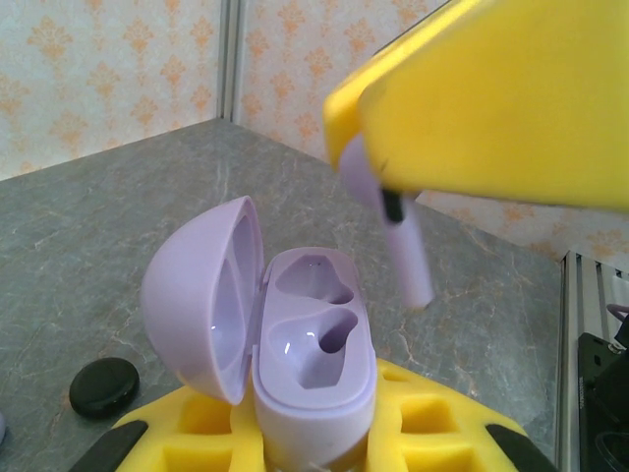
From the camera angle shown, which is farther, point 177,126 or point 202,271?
point 177,126

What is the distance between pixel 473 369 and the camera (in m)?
0.401

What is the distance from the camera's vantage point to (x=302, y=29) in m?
0.709

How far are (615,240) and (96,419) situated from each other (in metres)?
0.725

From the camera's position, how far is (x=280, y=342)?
66 millimetres

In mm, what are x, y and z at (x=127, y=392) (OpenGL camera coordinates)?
(-141, -121, -297)

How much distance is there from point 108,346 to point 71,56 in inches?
17.41

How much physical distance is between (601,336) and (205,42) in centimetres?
80.7

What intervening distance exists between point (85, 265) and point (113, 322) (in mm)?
91

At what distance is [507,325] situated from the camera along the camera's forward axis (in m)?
0.464

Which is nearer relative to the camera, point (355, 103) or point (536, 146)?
point (536, 146)

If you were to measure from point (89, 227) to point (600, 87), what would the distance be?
0.521 meters

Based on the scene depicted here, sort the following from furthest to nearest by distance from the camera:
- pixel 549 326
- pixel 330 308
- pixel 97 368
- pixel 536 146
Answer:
1. pixel 549 326
2. pixel 97 368
3. pixel 330 308
4. pixel 536 146

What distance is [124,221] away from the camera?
0.490 meters

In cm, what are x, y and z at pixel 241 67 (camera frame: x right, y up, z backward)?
(-14.4, 35.6, -80.8)

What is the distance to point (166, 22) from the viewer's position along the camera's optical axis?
0.657 metres

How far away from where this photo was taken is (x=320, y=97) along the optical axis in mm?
750

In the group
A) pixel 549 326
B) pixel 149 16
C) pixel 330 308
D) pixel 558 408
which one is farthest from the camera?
pixel 149 16

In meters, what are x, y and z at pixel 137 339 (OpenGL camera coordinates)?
(-0.160, -0.095, -0.356)

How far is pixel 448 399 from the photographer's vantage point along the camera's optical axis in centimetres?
6.8

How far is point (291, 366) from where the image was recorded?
0.212 ft

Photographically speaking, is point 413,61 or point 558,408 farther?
point 558,408

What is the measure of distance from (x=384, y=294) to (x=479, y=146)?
43.0 centimetres
